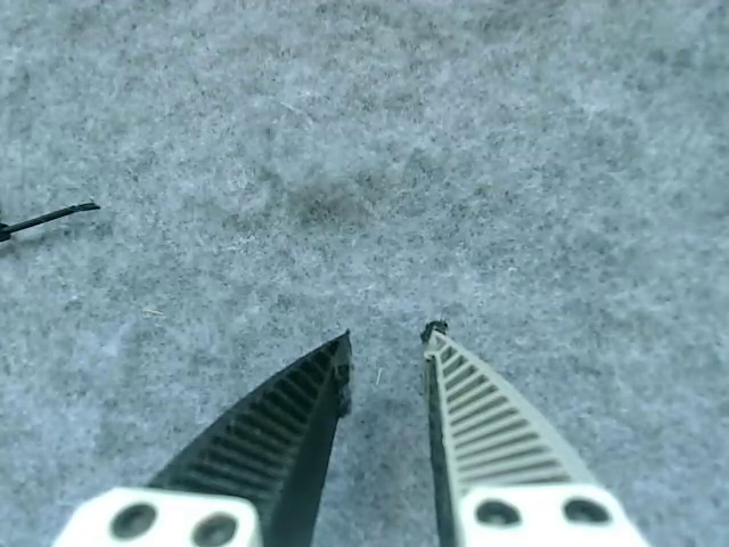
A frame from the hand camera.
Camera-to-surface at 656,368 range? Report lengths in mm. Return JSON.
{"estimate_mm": 122}

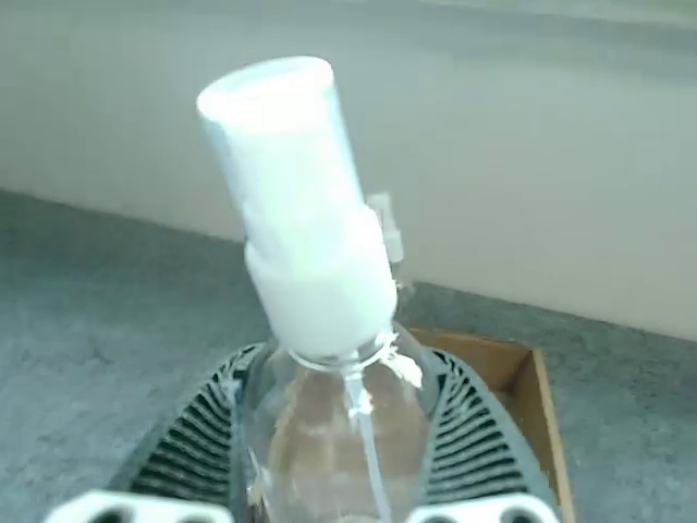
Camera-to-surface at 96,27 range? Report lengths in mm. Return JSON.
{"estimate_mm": 466}

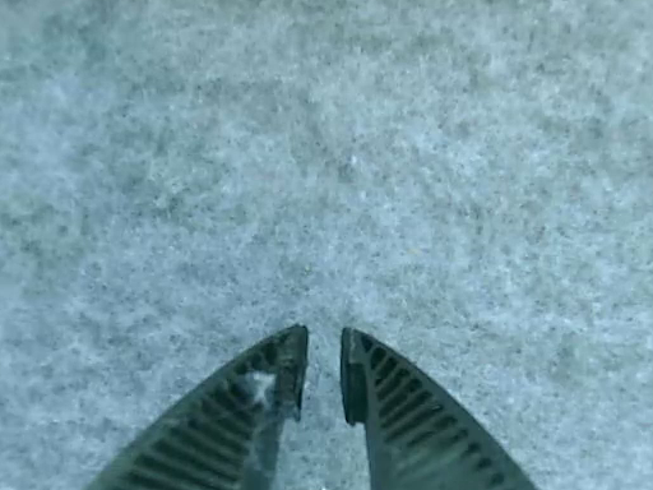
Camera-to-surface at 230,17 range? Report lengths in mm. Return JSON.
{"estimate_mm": 155}

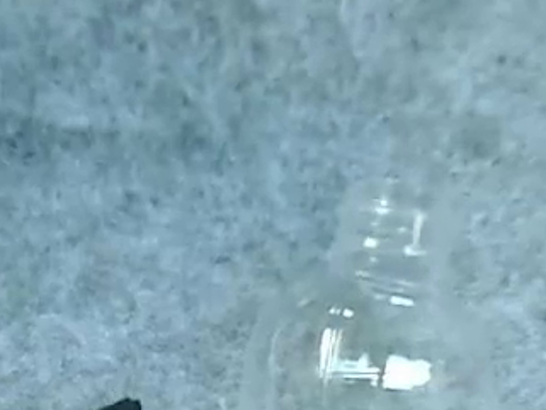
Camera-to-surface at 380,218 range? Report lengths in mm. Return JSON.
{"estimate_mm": 143}

